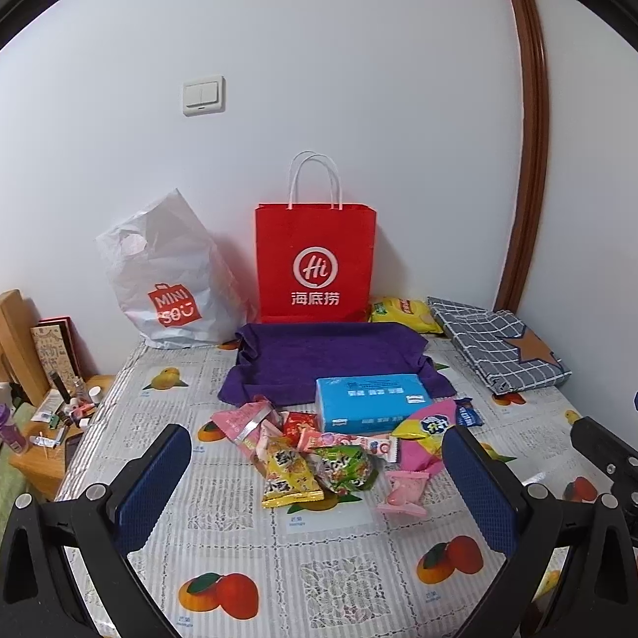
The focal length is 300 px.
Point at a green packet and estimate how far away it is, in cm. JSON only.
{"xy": [342, 468], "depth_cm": 30.9}
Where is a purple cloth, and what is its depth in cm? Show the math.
Position in the image: (279, 362)
Endpoints: (235, 365), (432, 362)
Size in the image = √((432 − 235)² + (365 − 362)²) = 197 px
True size ≈ 34.1 cm
Distance = focal length × true size / size in the image = 300 × 34.1 / 197 = 51.9 cm
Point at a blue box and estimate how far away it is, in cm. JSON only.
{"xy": [351, 404], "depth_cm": 38.5}
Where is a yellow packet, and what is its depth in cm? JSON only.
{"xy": [291, 481], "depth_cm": 29.7}
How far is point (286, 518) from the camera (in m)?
0.289
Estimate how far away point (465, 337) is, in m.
0.579
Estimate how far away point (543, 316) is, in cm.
62.8
